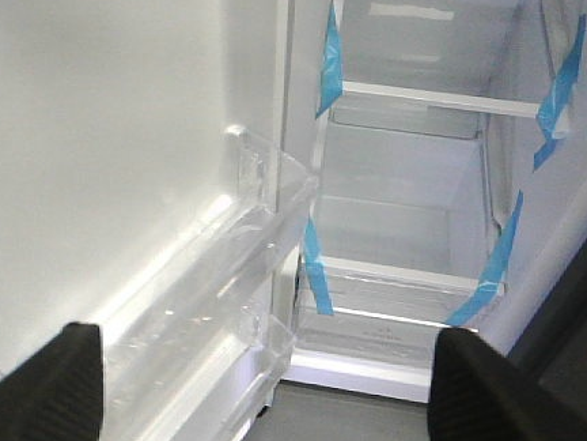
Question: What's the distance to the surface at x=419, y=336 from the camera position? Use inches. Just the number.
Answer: 42.5

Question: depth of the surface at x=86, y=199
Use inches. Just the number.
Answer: 21.2

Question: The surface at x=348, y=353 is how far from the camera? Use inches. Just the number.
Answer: 45.4

